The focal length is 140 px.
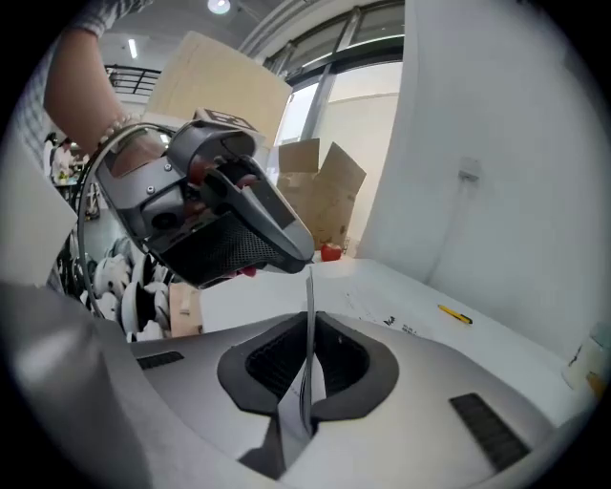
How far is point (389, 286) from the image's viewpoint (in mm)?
379

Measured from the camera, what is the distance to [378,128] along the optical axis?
2.816ft

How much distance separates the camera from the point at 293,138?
143.2 centimetres

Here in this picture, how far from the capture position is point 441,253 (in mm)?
460

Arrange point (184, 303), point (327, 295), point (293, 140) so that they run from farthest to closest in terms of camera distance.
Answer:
point (293, 140) > point (184, 303) > point (327, 295)

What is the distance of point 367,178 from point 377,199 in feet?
1.49

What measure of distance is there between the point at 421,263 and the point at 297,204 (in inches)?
22.15

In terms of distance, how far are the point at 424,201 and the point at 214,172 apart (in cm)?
68.4

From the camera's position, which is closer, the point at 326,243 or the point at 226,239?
the point at 226,239

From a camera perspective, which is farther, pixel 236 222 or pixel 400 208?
pixel 400 208

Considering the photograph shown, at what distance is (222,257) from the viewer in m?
0.12

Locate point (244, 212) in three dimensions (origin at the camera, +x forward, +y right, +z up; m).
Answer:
(0.112, -0.056, 0.027)

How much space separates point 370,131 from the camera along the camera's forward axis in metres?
0.90

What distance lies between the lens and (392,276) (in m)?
0.46

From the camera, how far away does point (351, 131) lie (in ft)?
3.31

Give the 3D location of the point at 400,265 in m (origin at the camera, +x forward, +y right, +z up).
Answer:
(0.565, 0.381, -0.093)

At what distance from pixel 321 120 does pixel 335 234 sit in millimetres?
1312

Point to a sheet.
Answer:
[308,286]
